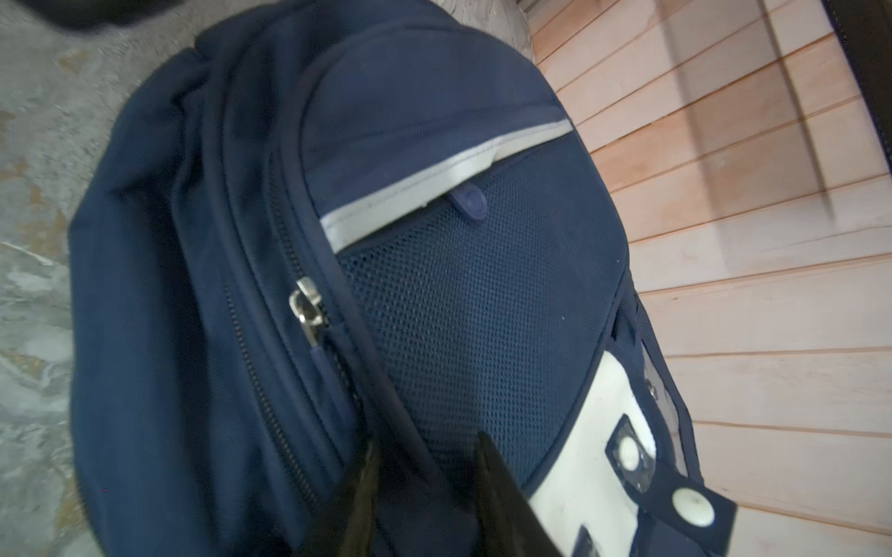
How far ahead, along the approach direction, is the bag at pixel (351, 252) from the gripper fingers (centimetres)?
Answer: 1.6
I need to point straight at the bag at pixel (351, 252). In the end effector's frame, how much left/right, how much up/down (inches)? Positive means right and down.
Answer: (-0.7, -2.1)
